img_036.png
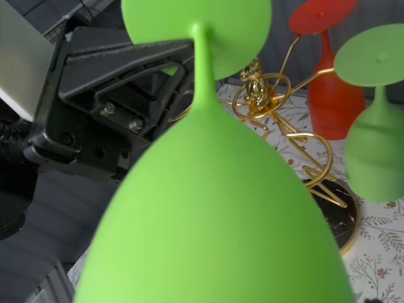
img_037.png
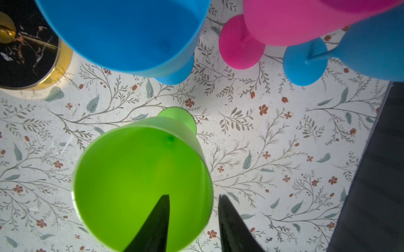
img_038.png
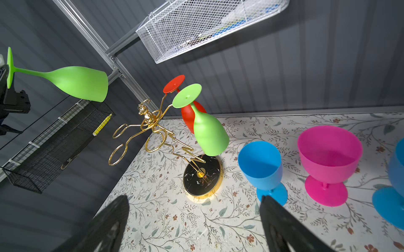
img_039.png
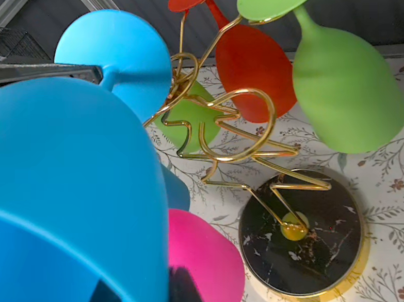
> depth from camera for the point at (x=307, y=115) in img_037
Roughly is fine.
About 25 centimeters.
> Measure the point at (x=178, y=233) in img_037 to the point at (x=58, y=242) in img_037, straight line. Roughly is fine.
About 35 centimeters.
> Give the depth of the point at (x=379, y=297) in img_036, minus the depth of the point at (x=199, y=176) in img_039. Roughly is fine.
-31 centimeters.
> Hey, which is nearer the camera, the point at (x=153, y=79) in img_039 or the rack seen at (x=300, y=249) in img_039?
The point at (x=153, y=79) in img_039.
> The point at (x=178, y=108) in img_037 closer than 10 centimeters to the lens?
No.
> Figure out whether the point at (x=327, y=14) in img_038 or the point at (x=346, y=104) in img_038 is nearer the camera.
The point at (x=327, y=14) in img_038.
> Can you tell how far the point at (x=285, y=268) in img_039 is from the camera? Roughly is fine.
About 47 centimeters.
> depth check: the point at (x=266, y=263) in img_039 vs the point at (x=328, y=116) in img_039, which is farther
The point at (x=266, y=263) in img_039.
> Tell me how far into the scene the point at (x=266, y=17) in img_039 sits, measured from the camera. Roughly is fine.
About 25 centimeters.
